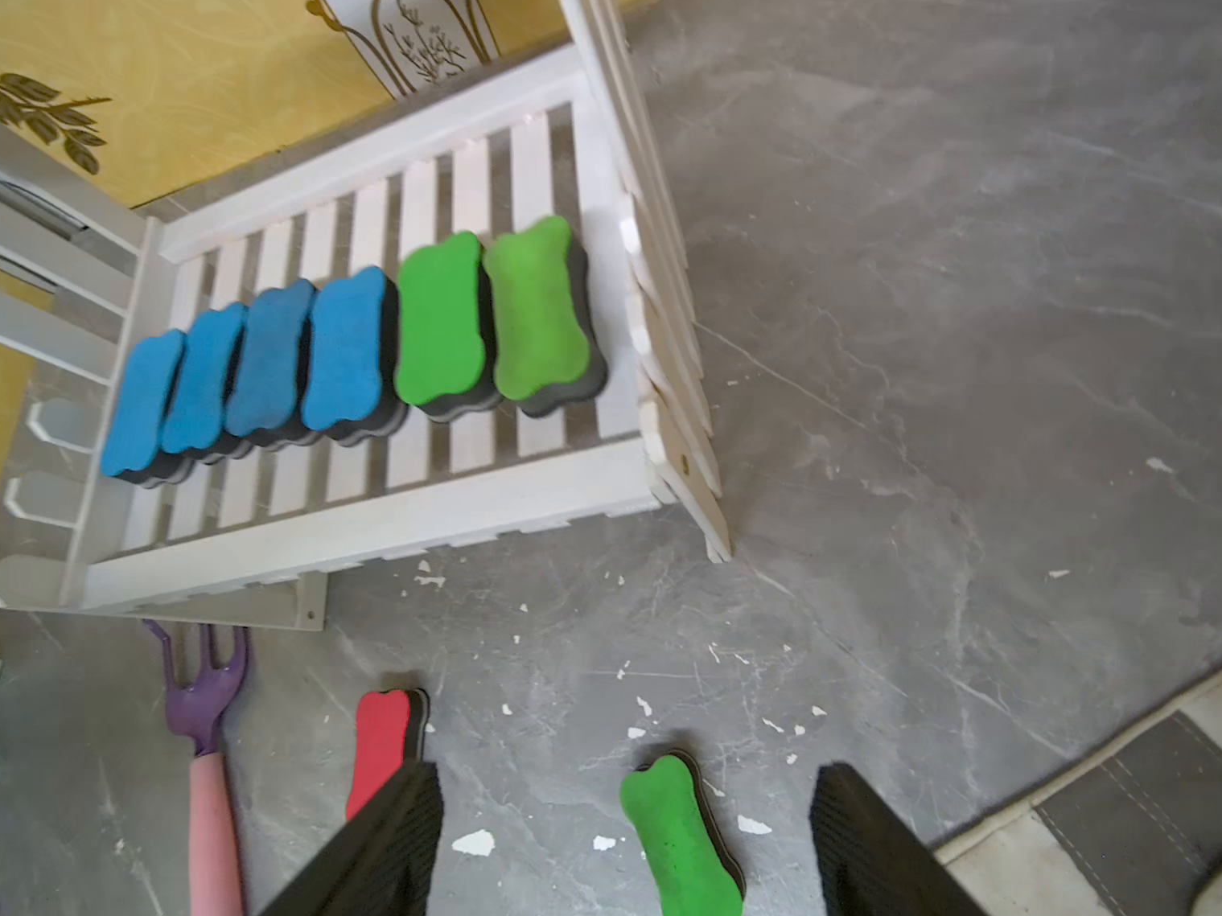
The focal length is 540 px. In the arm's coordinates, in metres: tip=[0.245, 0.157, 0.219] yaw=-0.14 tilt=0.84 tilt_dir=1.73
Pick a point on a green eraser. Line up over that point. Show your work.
Green eraser: pixel (660, 795)
Spot straight below the gripper: (742, 721)
Offset right in the picture ≈ -0.040 m
Offset up in the picture ≈ -0.032 m
Picture right, in the arm's axes = (cos(yaw), sin(yaw)) = (cos(-0.14), sin(-0.14)) = (0.990, -0.140)
Picture up, in the arm's axes = (-sin(yaw), cos(yaw)) = (0.140, 0.990)
Move = offset right × picture right + offset up × picture up = -0.040 × (0.990, -0.140) + (-0.032) × (0.140, 0.990) = (-0.044, -0.026) m
Goal = tip + move = (0.245, 0.157) + (-0.044, -0.026) = (0.201, 0.131) m
Distance to move = √((-0.044)² + (-0.026)²) = 0.051 m
Lined up before moving (within 0.02 m)? 0.051 ≥ 0.02, so no
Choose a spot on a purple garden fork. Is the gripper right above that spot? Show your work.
Purple garden fork: pixel (194, 705)
Spot straight below the gripper: (742, 721)
Offset right in the picture ≈ -0.383 m
Offset up in the picture ≈ 0.001 m
Picture right, in the arm's axes = (cos(yaw), sin(yaw)) = (cos(-0.14), sin(-0.14)) = (0.990, -0.140)
Picture up, in the arm's axes = (-sin(yaw), cos(yaw)) = (0.140, 0.990)
Move = offset right × picture right + offset up × picture up = -0.383 × (0.990, -0.140) + 0.001 × (0.140, 0.990) = (-0.379, 0.055) m
Goal = tip + move = (0.245, 0.157) + (-0.379, 0.055) = (-0.134, 0.212) m
Distance to move = √((-0.379)² + 0.055²) = 0.383 m
Lined up (within 0.02 m)? 0.383 ≥ 0.02, so no
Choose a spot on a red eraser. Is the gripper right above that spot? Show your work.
Red eraser: pixel (392, 712)
Spot straight below the gripper: (742, 721)
Offset right in the picture ≈ -0.203 m
Offset up in the picture ≈ 0.001 m
Picture right, in the arm's axes = (cos(yaw), sin(yaw)) = (cos(-0.14), sin(-0.14)) = (0.990, -0.140)
Picture up, in the arm's axes = (-sin(yaw), cos(yaw)) = (0.140, 0.990)
Move = offset right × picture right + offset up × picture up = -0.203 × (0.990, -0.140) + 0.001 × (0.140, 0.990) = (-0.201, 0.029) m
Goal = tip + move = (0.245, 0.157) + (-0.201, 0.029) = (0.044, 0.186) m
Distance to move = √((-0.201)² + 0.029²) = 0.203 m
Lined up (within 0.02 m)? 0.203 ≥ 0.02, so no
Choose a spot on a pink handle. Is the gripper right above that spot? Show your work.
Pink handle: pixel (210, 846)
Spot straight below the gripper: (742, 721)
Offset right in the picture ≈ -0.332 m
Offset up in the picture ≈ -0.075 m
Picture right, in the arm's axes = (cos(yaw), sin(yaw)) = (cos(-0.14), sin(-0.14)) = (0.990, -0.140)
Picture up, in the arm's axes = (-sin(yaw), cos(yaw)) = (0.140, 0.990)
Move = offset right × picture right + offset up × picture up = -0.332 × (0.990, -0.140) + (-0.075) × (0.140, 0.990) = (-0.339, -0.028) m
Goal = tip + move = (0.245, 0.157) + (-0.339, -0.028) = (-0.094, 0.129) m
Distance to move = √((-0.339)² + (-0.028)²) = 0.340 m
Lined up (within 0.02 m)? 0.340 ≥ 0.02, so no
